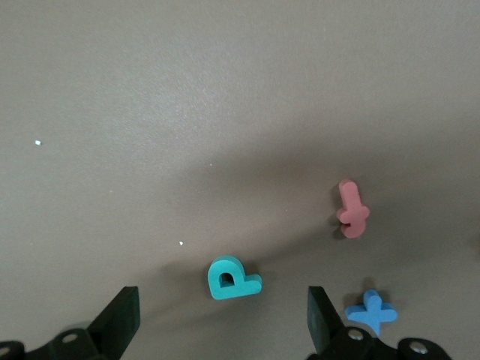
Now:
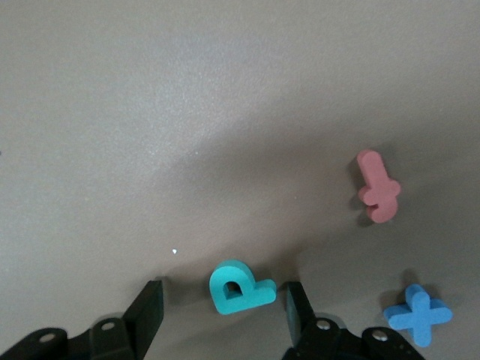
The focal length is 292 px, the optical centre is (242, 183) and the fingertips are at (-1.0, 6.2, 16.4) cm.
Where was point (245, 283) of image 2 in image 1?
[237, 275]
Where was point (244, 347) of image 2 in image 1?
[229, 329]
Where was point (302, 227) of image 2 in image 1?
[289, 235]
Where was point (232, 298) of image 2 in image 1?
[225, 286]
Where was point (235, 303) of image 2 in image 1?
[228, 291]
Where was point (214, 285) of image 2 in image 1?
[211, 274]
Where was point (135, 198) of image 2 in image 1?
[153, 195]
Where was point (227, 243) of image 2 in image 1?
[226, 241]
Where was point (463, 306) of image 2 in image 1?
[406, 309]
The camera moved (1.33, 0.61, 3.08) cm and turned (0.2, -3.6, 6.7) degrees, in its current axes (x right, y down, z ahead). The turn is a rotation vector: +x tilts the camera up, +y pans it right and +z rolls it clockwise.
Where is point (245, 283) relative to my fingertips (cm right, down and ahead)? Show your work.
Same point in image 1: (237, 275)
Lens distortion: small
Without the rotation = (237, 275) rotated by (-0.2, 3.6, -6.7) degrees = (266, 275)
Shift in x = 266 − 245 = 21 px
Pixels from centre = 266 − 242 = 24 px
Depth = (focal length × move right − pixels from centre × move ahead) / shift = (292 × 1.33 − 24 × 3.08) / 21 = (388.36 − 73.92) / 21 = 314.44 / 21 = 15.0 cm
Right of the camera = (x − centre x) × depth / focal length = (245 − 242) × 15.0 / 292 = 0.2 cm
Down from the camera = (y − centre y) × depth / focal length = (283 − 183) × 15.0 / 292 = 5.1 cm
From the fingertips = (right, down, depth) − fingertips = (0.2, 5.1, 15.0) − (-1.0, 6.2, 16.4) = (1.2, -1.1, -1.4) cm
Between the fingers? maybe
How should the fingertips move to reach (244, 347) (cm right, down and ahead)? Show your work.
Same point in image 1: (229, 329)
Lens distortion: small
Without the rotation = (229, 329) rotated by (-0.2, 3.6, -6.7) degrees = (265, 330)
Shift in x = 265 − 244 = 21 px
Pixels from centre = 265 − 242 = 23 px
Depth = (focal length × move right − pixels from centre × move ahead) / shift = (292 × 1.33 − 23 × 3.08) / 21 = (388.36 − 70.84) / 21 = 317.52 / 21 = 15.1 cm
Right of the camera = (x − centre x) × depth / focal length = (244 − 242) × 15.1 / 292 = 0.1 cm
Down from the camera = (y − centre y) × depth / focal length = (347 − 183) × 15.1 / 292 = 8.5 cm
From the fingertips = (right, down, depth) − fingertips = (0.1, 8.5, 15.1) − (-1.0, 6.2, 16.4) = (1.1, 2.3, -1.3) cm
Between the fingers? no
